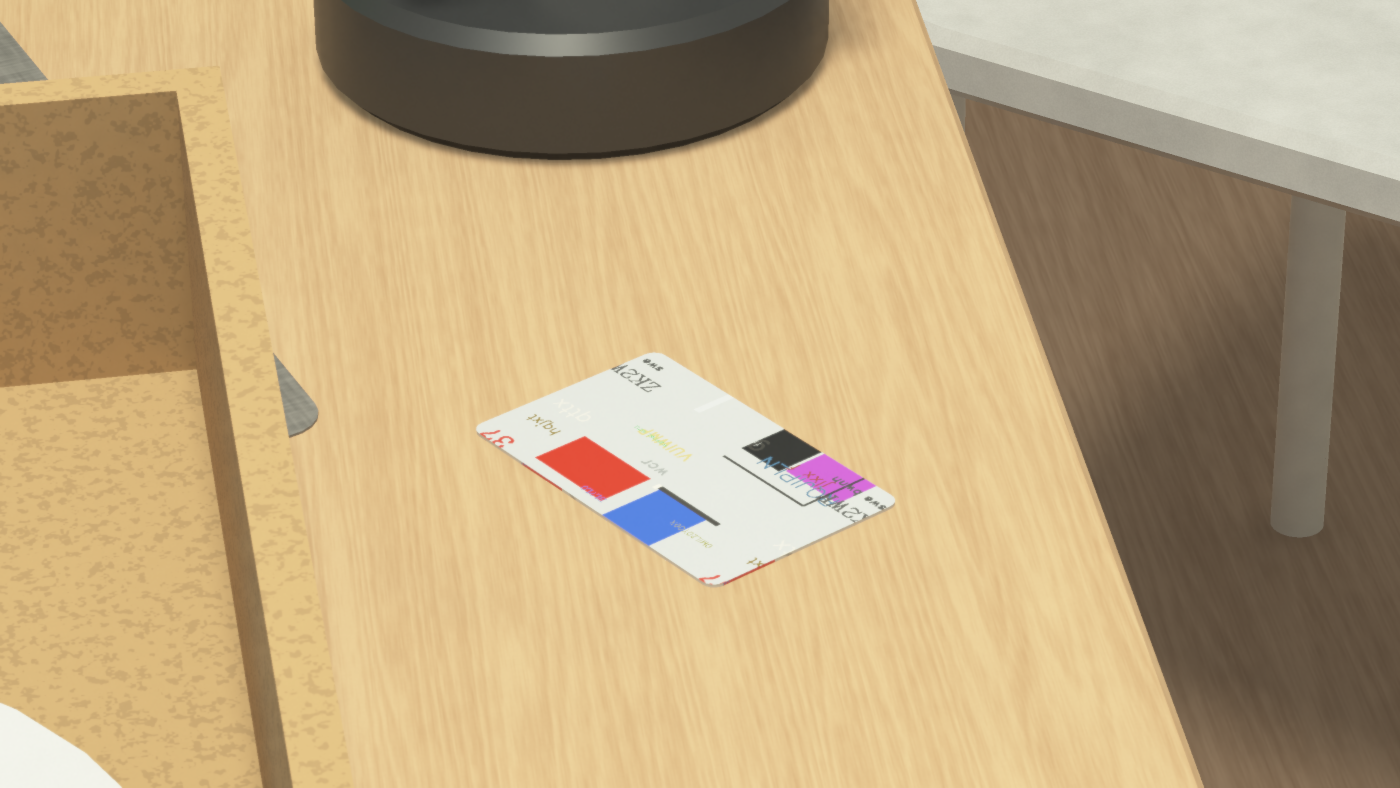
[INFO] depth to the point at column 746, row 426 (centimeters): 106.7
[INFO] depth to the point at column 853, row 656 (centimeters): 98.9
[INFO] depth to the card at column 685, row 469 (centimeters): 105.2
[INFO] depth to the point at column 868, row 507 (centimeters): 103.8
[INFO] depth to the point at column 785, row 583 (centimeters): 101.3
